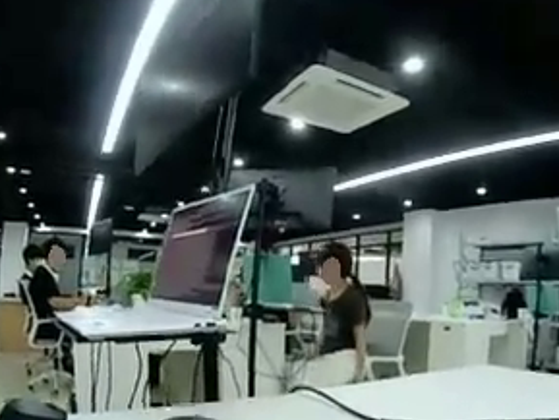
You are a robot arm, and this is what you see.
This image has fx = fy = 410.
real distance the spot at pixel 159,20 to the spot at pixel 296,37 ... 1.2 meters
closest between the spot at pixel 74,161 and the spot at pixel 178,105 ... the spot at pixel 178,105
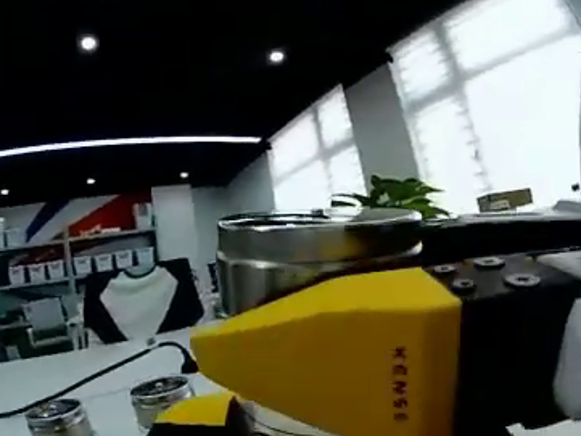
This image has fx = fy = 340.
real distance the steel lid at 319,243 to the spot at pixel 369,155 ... 3.2 meters
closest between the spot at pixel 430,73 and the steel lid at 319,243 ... the steel lid at 319,243
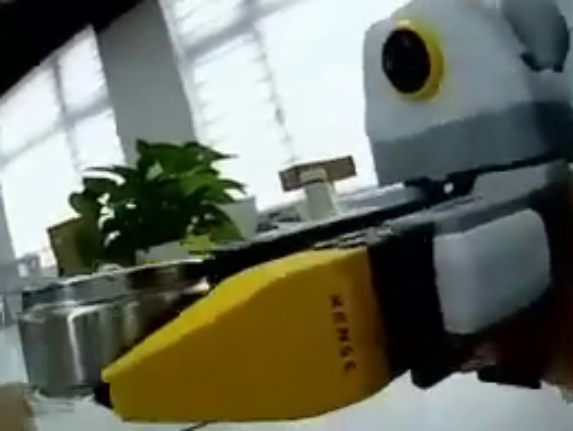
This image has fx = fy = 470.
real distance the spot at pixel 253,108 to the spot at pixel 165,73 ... 0.7 meters
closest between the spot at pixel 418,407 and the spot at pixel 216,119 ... the spot at pixel 418,407
